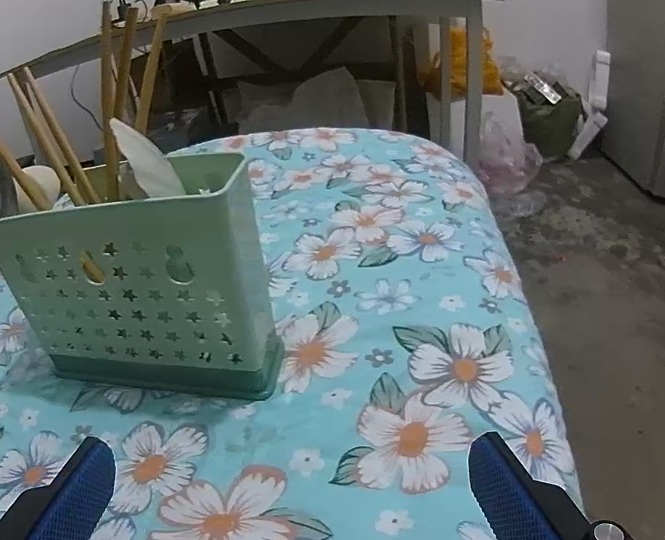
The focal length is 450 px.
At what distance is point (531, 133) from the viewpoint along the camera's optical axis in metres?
1.631

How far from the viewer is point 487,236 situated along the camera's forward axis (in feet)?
1.304

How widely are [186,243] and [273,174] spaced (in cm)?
32.8

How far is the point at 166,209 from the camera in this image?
0.199 meters

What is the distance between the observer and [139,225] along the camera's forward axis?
206 mm

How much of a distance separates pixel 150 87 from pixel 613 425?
3.090 feet

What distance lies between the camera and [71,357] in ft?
0.912

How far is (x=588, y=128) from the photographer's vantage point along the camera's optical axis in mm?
1690

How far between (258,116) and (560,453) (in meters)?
1.204

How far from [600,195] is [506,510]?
1784 mm

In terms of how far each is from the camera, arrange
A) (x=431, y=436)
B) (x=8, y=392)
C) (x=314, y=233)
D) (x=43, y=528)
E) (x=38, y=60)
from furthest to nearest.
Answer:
1. (x=38, y=60)
2. (x=314, y=233)
3. (x=8, y=392)
4. (x=431, y=436)
5. (x=43, y=528)

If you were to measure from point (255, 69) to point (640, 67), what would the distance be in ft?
5.312

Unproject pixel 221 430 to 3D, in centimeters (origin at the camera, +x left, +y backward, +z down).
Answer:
(6.4, -24.2, 9.2)

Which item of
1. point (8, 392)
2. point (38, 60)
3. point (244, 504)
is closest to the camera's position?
point (244, 504)

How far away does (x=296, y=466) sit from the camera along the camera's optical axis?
219 millimetres

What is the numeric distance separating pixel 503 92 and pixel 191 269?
5.773ft

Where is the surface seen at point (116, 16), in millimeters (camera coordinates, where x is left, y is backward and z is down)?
(719, -1255, -913)

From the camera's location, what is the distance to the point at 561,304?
1.043 metres

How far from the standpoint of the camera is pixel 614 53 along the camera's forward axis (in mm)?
1539

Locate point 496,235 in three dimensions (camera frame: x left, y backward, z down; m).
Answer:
(-0.157, -0.411, -0.036)

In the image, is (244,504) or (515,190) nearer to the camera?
(244,504)

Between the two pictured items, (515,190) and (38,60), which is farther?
(515,190)

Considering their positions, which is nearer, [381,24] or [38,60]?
[38,60]
